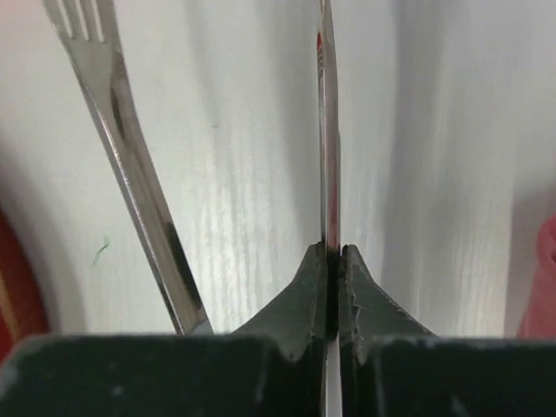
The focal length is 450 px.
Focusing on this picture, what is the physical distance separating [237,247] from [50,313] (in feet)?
0.342

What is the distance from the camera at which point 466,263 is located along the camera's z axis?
179 mm

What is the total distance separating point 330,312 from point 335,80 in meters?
0.117

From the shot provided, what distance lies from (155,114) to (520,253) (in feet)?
0.551

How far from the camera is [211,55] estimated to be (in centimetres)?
19.5

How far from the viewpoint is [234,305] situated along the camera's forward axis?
0.692ft

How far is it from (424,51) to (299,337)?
13.8cm

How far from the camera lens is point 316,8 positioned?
0.180 m

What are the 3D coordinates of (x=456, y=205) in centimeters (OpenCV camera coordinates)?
(7.4, -0.1, 17.7)

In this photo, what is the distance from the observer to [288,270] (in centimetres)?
20.1

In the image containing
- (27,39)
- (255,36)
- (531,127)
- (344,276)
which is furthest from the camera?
(27,39)

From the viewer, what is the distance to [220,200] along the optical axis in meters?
0.205

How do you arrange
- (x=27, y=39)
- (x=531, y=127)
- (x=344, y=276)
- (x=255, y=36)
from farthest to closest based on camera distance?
(x=27, y=39) > (x=255, y=36) > (x=531, y=127) > (x=344, y=276)

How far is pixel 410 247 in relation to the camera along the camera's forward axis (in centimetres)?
18.5

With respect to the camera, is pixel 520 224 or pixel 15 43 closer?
pixel 520 224

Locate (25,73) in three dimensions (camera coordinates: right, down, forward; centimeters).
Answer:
(-11.4, -6.2, 22.1)

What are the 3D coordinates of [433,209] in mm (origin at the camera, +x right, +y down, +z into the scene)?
(65, 0, 180)

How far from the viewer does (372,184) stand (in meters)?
0.185

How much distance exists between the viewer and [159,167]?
210 millimetres

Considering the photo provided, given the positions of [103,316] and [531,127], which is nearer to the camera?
[531,127]

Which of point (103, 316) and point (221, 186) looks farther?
point (103, 316)

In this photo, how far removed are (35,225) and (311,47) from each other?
15.7 centimetres

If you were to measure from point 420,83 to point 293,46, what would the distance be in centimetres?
5.5
